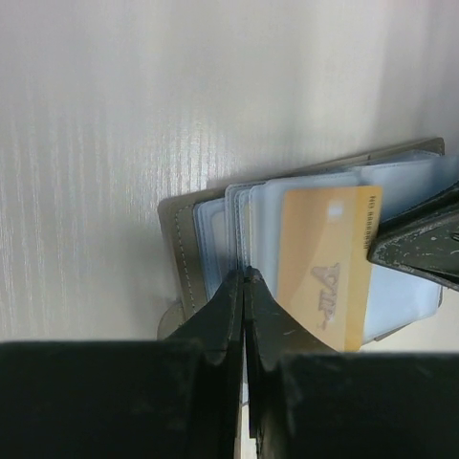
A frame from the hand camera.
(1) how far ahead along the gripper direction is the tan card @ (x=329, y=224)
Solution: 2.4 centimetres
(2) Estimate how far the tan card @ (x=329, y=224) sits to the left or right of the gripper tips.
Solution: right by 3.6 centimetres
